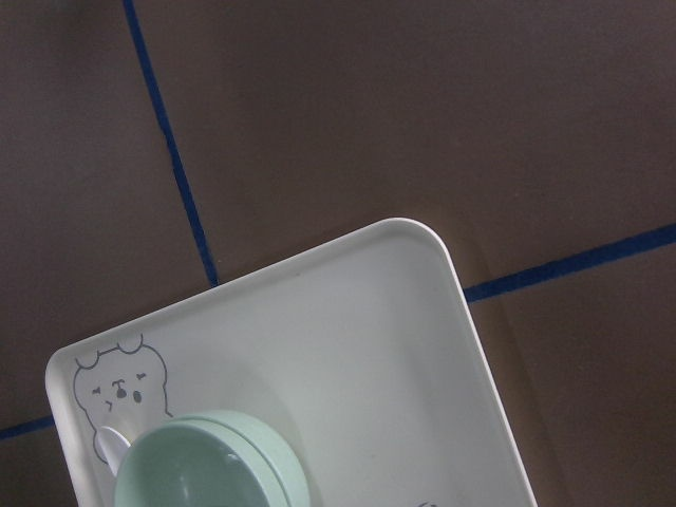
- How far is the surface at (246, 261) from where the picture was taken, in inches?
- Estimated at 14.3 in.
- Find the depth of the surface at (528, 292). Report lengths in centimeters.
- Maybe 28.8 cm.
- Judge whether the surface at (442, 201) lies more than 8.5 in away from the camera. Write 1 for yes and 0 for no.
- 1
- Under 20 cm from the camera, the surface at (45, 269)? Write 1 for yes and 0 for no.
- 0
